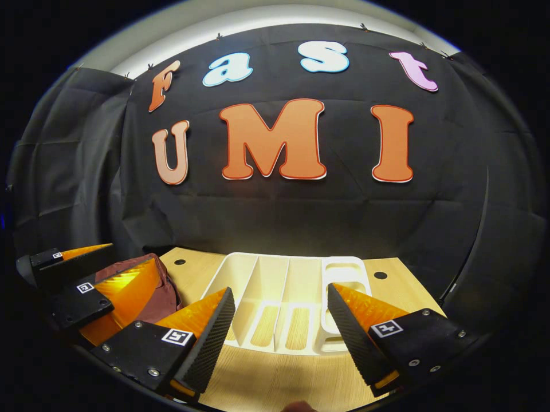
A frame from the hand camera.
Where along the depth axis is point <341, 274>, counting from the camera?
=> The distance between the lens and point <341, 274> is 38.7 cm.
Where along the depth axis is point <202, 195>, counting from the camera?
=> The distance between the lens and point <202, 195> is 77.0 cm.
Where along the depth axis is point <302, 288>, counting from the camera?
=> The distance between the lens and point <302, 288> is 48.0 cm.
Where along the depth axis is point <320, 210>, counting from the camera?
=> The distance between the lens and point <320, 210> is 68.1 cm.
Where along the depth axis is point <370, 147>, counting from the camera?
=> The distance between the lens and point <370, 147> is 57.2 cm.
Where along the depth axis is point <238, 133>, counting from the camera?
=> The distance between the lens and point <238, 133> is 66.0 cm.
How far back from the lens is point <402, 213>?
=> The depth of point <402, 213> is 61.6 cm.
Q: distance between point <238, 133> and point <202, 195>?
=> In the real scene, point <238, 133> and point <202, 195> are separated by 34.4 cm, point to point.
